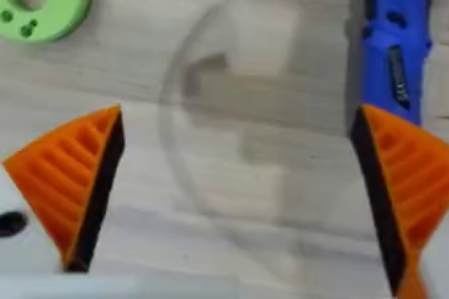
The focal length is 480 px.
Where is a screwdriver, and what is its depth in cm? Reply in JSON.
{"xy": [395, 11], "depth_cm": 36.5}
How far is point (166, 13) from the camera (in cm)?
40.6
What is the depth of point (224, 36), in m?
0.408
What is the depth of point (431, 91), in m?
0.413
